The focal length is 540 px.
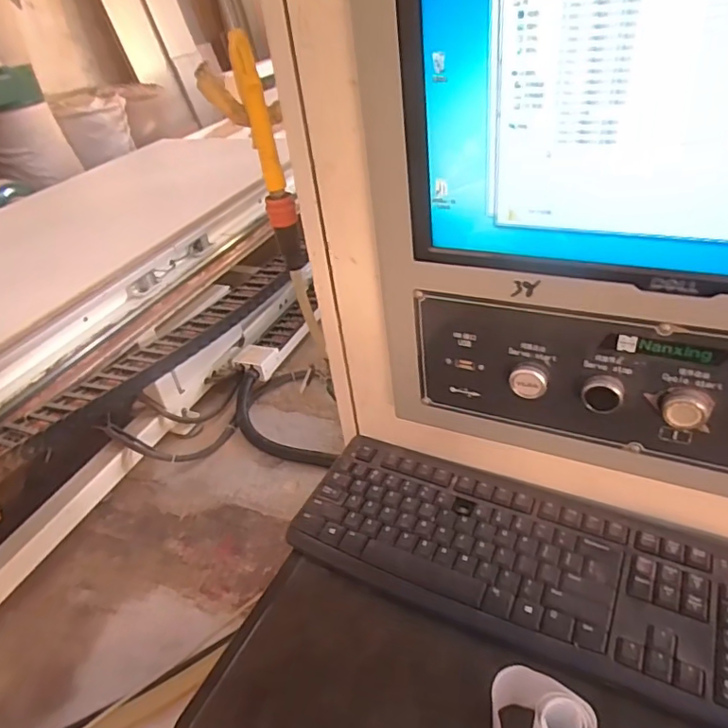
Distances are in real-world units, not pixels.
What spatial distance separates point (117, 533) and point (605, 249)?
1989mm

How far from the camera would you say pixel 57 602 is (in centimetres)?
171.5

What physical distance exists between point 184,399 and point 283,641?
6.342ft

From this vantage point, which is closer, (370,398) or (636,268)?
(636,268)

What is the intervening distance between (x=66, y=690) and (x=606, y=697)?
1.714 m

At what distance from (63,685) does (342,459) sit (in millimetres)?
1541

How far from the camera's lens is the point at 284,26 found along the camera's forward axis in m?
0.383

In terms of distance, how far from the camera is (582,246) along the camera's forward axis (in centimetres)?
37.2

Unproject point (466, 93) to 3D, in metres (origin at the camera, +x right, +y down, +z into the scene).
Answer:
(0.065, -0.172, 0.346)

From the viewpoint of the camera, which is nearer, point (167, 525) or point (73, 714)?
point (73, 714)

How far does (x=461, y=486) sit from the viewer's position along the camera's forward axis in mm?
539

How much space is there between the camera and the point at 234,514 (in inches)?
75.79

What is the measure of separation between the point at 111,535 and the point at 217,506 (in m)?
0.384

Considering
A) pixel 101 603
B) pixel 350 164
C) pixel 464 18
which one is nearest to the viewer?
pixel 464 18

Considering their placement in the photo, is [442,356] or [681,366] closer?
[681,366]

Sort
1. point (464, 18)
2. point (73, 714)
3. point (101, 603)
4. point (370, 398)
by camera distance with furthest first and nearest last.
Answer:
point (101, 603)
point (73, 714)
point (370, 398)
point (464, 18)

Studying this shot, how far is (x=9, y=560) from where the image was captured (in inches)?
67.19

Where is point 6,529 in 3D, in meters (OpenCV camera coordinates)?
(-1.151, 0.534, 1.750)

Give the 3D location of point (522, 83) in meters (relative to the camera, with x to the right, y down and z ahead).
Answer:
(0.096, -0.169, 0.328)

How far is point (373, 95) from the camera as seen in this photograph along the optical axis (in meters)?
0.363

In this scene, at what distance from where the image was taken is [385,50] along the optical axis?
34.1cm

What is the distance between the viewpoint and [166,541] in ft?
6.082

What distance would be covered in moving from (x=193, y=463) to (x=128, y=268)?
0.766 m
